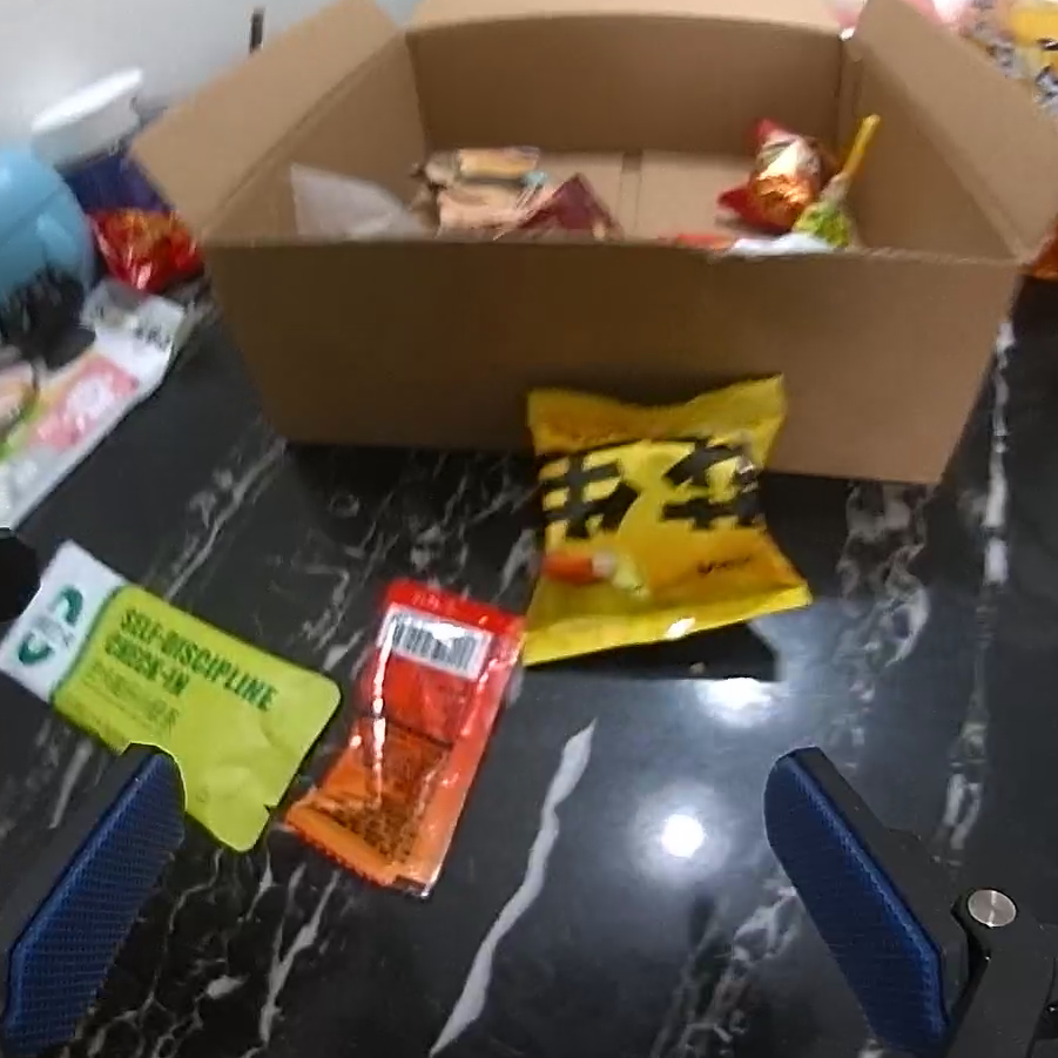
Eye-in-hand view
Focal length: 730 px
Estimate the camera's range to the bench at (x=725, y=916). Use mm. roughly 144 millimeters
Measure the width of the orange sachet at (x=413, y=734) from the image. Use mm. roughly 34 millimeters
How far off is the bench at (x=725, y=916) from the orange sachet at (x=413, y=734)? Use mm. roughly 88 millimeters
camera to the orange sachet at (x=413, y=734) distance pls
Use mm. roughly 176 millimeters
